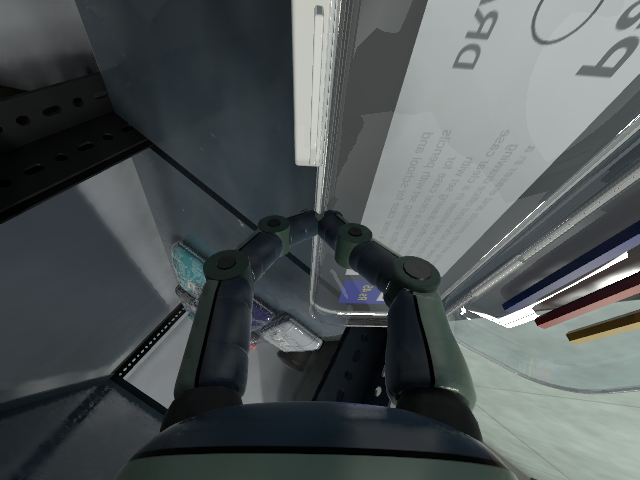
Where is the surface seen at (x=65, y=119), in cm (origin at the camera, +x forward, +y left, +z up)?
(21.4, 23.0, 10.9)

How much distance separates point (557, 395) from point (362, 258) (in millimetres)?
1582

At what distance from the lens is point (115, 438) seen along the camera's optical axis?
62.6 centimetres

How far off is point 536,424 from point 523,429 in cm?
18.2

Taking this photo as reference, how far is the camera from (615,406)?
36.04 inches

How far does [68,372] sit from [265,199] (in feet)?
3.167

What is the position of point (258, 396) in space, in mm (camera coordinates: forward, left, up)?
(1875, 487, -1239)

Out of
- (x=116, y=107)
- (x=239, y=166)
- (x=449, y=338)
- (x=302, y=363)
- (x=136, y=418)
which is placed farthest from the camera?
(x=302, y=363)

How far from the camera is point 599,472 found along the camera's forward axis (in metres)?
1.348

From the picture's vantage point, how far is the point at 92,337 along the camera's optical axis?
68.4cm

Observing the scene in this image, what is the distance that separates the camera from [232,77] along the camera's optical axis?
0.145 metres

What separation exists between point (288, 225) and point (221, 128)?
0.146 meters

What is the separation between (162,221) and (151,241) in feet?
0.704

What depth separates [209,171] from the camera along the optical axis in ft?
0.763

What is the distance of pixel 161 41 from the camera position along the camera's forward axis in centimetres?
15.3

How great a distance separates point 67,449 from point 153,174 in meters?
0.616

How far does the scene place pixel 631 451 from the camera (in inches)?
41.84

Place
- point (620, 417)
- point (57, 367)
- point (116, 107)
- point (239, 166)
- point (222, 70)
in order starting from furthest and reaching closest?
point (620, 417)
point (57, 367)
point (116, 107)
point (239, 166)
point (222, 70)

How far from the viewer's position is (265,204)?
0.224 metres

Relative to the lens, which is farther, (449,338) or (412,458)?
(449,338)

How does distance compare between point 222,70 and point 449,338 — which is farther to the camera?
point 222,70

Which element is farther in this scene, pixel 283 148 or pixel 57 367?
pixel 57 367

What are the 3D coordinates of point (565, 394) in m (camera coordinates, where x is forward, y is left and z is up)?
(1.016, -1.053, -0.663)
